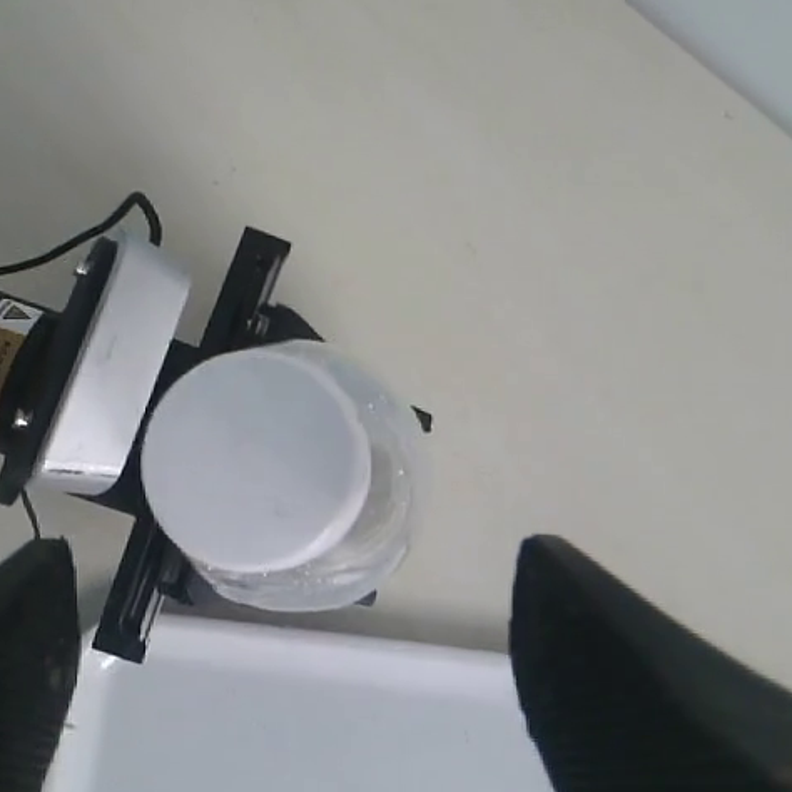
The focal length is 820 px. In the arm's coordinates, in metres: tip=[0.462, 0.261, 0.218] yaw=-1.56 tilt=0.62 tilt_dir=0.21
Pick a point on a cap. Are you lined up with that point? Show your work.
Cap: pixel (256, 463)
Where the gripper would land if it went straight down: (330, 592)
Error right in the picture ~ -0.009 m
Error up in the picture ~ 0.022 m
Picture right, in the arm's axes = (cos(yaw), sin(yaw)) = (cos(-1.56), sin(-1.56)) = (0.011, -1.000)
Picture up, in the arm's axes = (-sin(yaw), cos(yaw)) = (1.000, 0.011)
Move = error right * picture right + error up * picture up = -0.009 * (0.011, -1.000) + 0.022 * (1.000, 0.011) = (0.022, 0.009) m
Goal = tip + move = (0.462, 0.261) + (0.022, 0.009) = (0.484, 0.270) m
Length of the move = sqrt(0.022**2 + 0.009**2) = 0.024 m
Lined up (within 0.02 m)? 0.024 >= 0.02, so no
